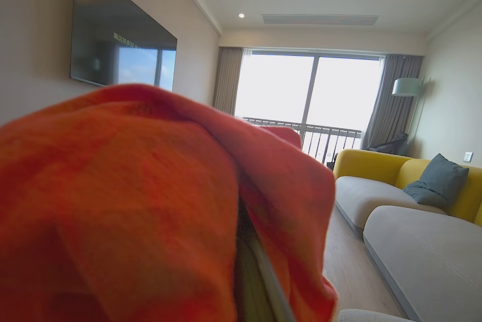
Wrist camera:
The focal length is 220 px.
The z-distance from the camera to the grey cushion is 1.5 m.
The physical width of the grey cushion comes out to 0.3 m.
